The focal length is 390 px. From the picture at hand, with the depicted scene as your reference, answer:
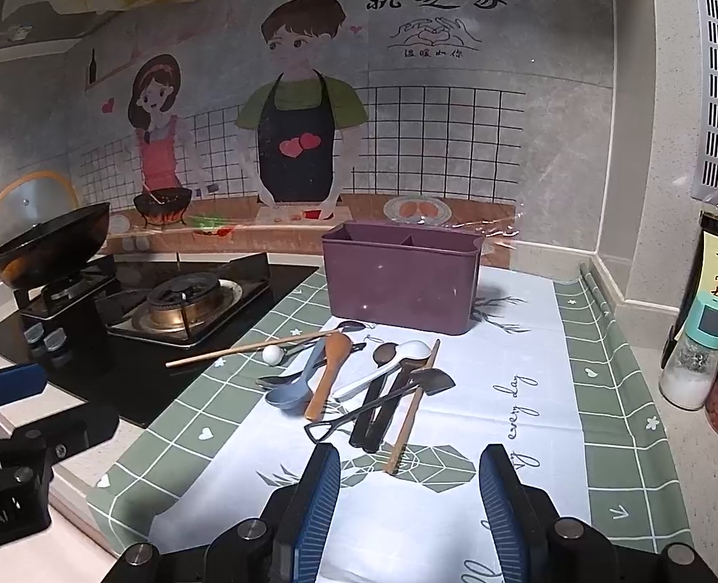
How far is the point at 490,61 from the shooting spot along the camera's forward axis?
528mm

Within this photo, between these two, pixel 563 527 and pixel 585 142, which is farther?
pixel 585 142

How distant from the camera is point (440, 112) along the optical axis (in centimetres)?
59.1

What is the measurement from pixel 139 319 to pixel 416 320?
16.21 inches

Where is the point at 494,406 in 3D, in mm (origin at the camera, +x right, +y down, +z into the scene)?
(123, 103, 332)

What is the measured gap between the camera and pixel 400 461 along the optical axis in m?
0.28

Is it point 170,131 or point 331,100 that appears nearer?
point 331,100

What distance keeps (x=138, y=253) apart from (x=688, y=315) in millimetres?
1122

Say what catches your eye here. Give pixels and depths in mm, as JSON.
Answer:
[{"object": "small black shovel-shaped spoon", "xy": [374, 401], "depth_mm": 344}, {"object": "wooden spoon", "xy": [327, 374], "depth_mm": 388}, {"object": "white spoon", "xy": [412, 350], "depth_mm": 415}, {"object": "purple utensil holder", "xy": [404, 278], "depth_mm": 453}, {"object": "blue spoon", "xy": [295, 384], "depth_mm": 376}, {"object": "long wooden stick", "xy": [238, 349], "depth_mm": 431}]

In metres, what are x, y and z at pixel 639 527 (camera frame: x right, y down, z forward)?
(0.195, 0.161, 0.186)

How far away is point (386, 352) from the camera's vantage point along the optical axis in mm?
427

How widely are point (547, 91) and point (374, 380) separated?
1.682ft

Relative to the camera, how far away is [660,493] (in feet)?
0.67

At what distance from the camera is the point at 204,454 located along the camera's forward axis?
296 mm

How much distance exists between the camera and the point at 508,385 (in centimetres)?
36.1

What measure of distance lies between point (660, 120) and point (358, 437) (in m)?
0.47

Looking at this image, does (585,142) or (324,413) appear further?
(585,142)

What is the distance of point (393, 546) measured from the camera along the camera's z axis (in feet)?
0.70
